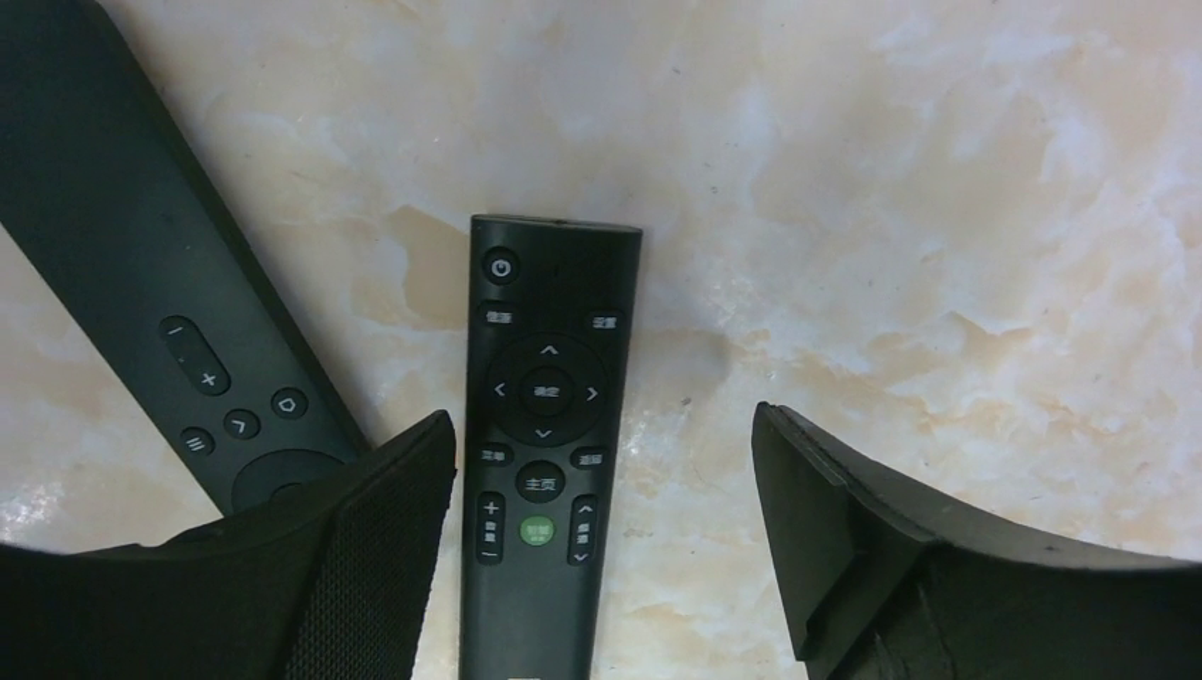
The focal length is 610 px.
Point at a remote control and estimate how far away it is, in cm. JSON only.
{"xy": [553, 265], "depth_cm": 13.7}
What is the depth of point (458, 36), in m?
0.133
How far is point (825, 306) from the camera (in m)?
0.165
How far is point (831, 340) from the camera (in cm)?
16.9
